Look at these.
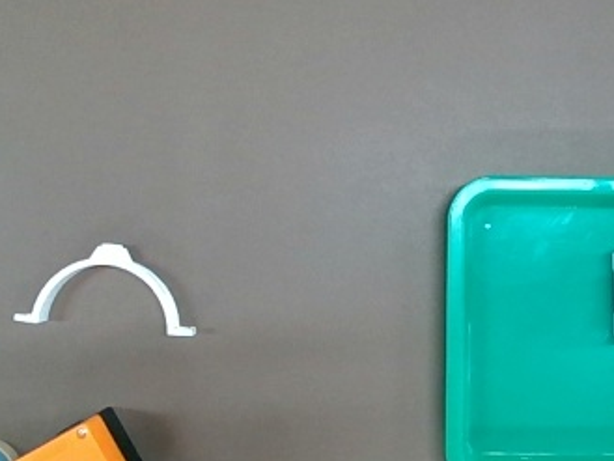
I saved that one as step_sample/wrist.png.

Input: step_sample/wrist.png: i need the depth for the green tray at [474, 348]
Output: Roughly 61.3 cm
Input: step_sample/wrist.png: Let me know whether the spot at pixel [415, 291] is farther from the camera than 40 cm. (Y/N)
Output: Y
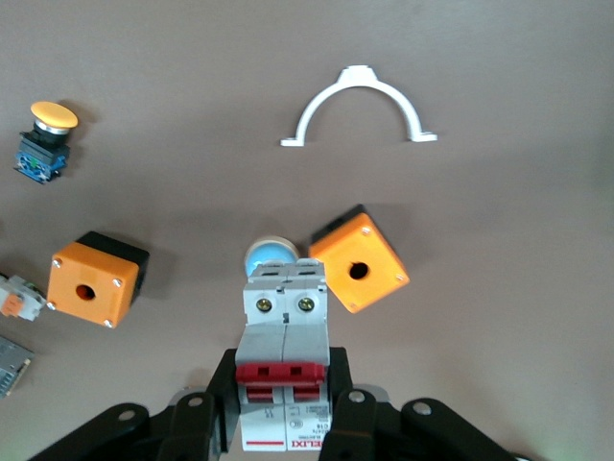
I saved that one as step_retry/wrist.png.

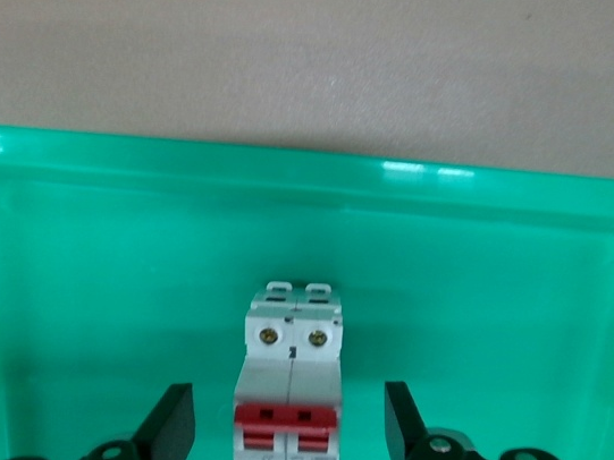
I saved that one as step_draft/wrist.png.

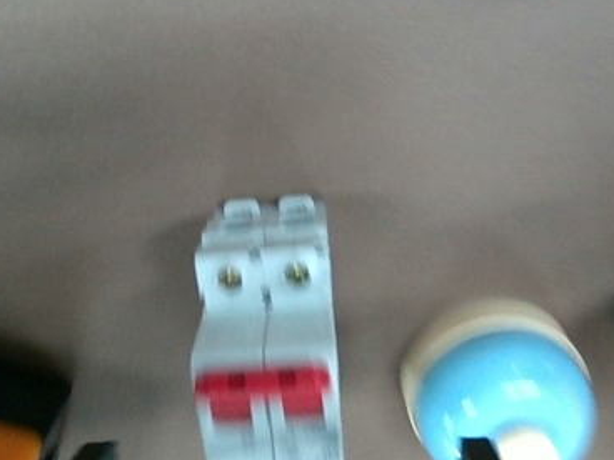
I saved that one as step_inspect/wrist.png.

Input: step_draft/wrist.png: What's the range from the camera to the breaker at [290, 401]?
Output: Roughly 13.5 cm
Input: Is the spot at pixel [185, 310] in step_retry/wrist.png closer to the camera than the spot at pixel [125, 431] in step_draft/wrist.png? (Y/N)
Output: N
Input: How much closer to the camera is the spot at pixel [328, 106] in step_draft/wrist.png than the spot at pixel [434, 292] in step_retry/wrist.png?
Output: 27.4 cm
